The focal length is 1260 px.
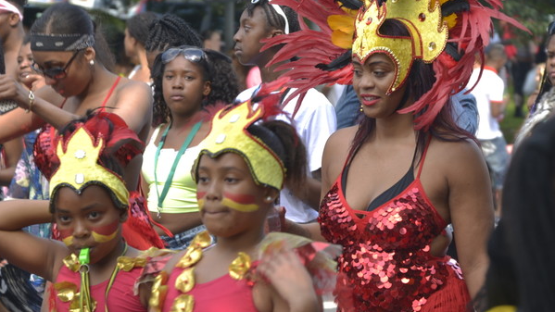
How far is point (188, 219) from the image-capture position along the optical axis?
18.2 feet

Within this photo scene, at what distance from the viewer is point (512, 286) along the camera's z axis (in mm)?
2212

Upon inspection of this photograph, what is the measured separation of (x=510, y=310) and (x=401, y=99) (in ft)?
7.51

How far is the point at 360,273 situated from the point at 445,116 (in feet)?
2.10

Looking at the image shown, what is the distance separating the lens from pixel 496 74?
12286 millimetres

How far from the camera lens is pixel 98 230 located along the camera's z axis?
14.4 feet

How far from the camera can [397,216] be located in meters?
4.10

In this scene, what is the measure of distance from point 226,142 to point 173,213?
5.91 ft

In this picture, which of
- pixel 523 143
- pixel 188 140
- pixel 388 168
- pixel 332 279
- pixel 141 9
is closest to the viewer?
pixel 523 143

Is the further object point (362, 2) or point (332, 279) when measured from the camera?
point (362, 2)

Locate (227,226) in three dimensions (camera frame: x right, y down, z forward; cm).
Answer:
(-15, 21, 373)

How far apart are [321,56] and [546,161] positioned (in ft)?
9.25

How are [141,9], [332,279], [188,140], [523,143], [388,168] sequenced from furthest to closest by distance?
[141,9]
[188,140]
[388,168]
[332,279]
[523,143]

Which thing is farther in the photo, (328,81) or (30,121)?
(30,121)

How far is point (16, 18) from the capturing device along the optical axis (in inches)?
316

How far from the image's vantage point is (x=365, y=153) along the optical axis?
14.4ft

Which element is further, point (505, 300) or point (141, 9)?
point (141, 9)

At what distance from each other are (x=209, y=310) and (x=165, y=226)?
205 cm

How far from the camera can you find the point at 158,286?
3.71 meters

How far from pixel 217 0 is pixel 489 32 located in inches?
432

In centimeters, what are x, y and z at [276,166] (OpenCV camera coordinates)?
(0, 3, 389)

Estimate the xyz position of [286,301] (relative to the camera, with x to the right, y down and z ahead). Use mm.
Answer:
(25, 386, 3369)

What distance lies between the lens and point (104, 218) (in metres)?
4.42
